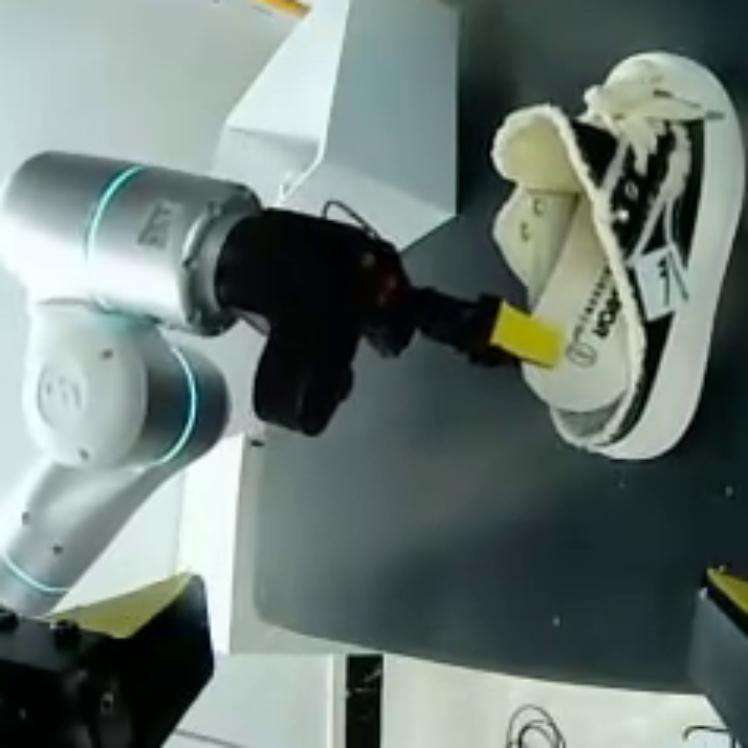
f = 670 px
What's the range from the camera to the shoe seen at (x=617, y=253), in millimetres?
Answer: The shoe seen at (x=617, y=253) appears at a camera distance of 315 millimetres.
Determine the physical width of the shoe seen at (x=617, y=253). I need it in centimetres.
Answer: Side to side, the width of the shoe seen at (x=617, y=253) is about 13 centimetres.
